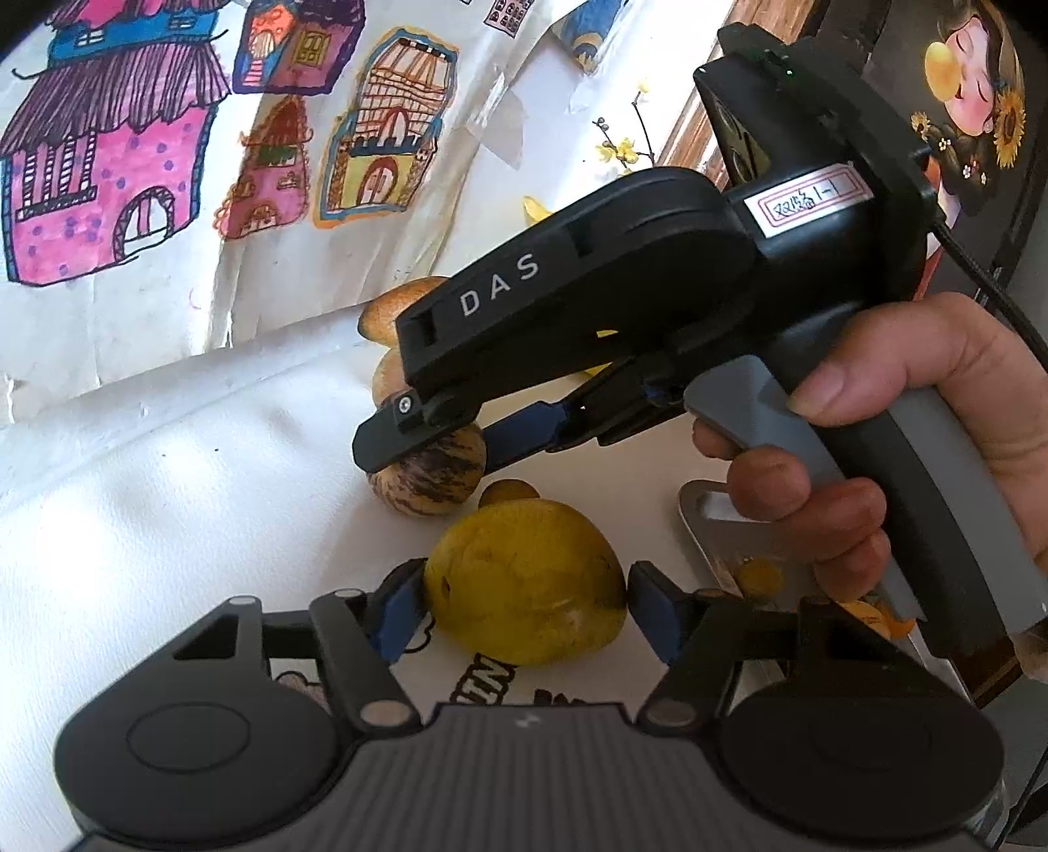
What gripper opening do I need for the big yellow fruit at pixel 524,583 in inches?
2.3
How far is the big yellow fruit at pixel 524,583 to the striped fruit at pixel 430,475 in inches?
2.3
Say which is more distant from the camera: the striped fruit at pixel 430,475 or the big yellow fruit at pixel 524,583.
striped fruit
